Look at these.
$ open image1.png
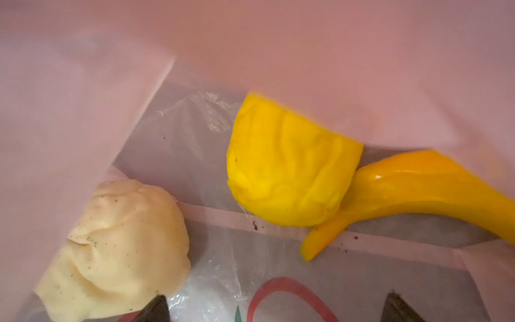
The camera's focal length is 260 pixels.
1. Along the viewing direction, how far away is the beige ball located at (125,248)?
approx. 134 millimetres
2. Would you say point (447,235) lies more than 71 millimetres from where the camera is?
yes
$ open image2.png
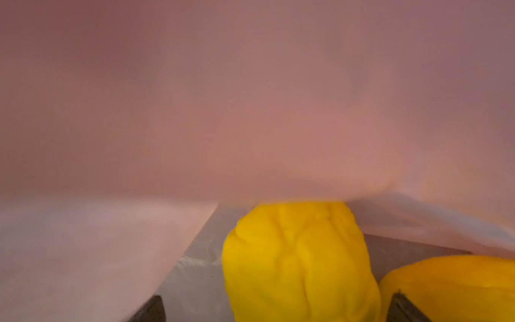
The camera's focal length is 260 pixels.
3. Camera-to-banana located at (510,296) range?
approx. 96 millimetres
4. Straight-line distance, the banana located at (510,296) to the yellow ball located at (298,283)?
approx. 88 millimetres
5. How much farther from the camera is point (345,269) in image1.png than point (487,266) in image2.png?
31 millimetres
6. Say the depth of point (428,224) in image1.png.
approx. 129 millimetres
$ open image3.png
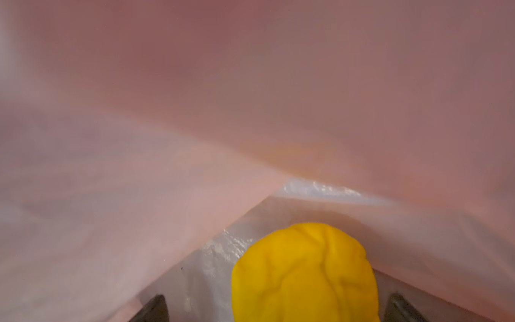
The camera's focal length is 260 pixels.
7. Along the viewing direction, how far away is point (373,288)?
approx. 95 millimetres
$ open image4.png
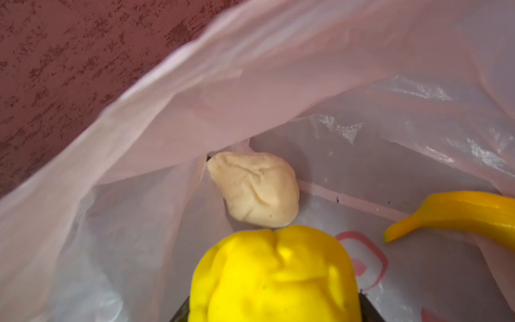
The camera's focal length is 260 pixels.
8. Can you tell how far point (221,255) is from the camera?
approx. 85 millimetres
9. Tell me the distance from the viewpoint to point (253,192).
approx. 221 millimetres
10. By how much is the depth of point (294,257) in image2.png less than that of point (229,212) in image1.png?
72 millimetres
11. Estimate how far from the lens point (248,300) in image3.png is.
approx. 94 millimetres
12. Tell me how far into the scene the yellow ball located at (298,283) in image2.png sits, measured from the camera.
approx. 89 millimetres
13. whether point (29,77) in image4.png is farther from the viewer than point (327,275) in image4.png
yes
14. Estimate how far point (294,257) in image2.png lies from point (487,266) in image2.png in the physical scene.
approx. 88 millimetres
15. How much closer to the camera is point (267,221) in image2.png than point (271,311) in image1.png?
40 millimetres
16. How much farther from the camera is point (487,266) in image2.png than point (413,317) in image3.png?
25 millimetres
